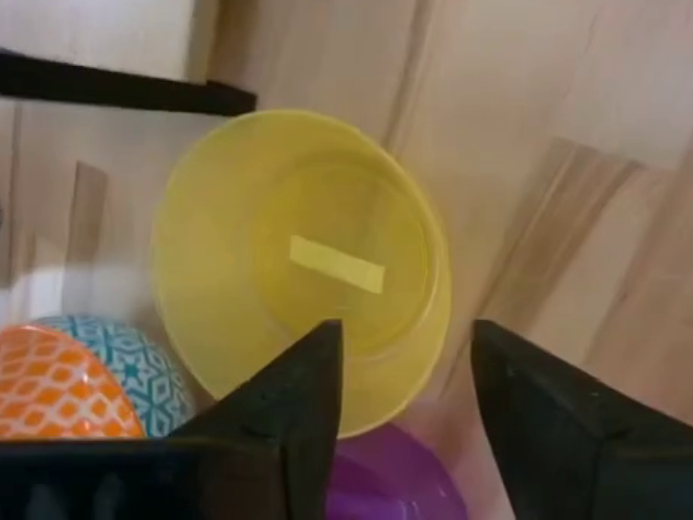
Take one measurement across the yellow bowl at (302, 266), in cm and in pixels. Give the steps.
Physical span: about 12.3 cm
Edge pixels: (155, 219), (448, 312)
Span in pixels = sqrt((448 - 155)^2 + (312 - 219)^2) = 307 px
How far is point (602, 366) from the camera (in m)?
0.188
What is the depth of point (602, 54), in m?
0.166
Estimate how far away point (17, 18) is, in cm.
19.6
